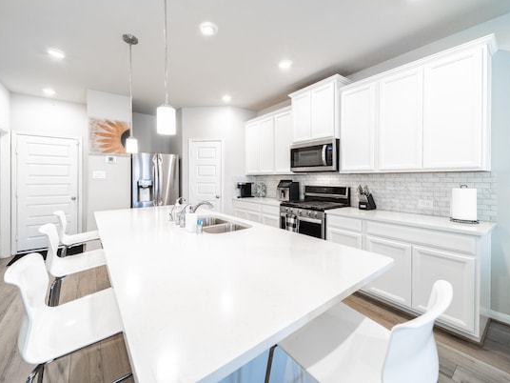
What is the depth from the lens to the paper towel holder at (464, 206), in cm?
199.1
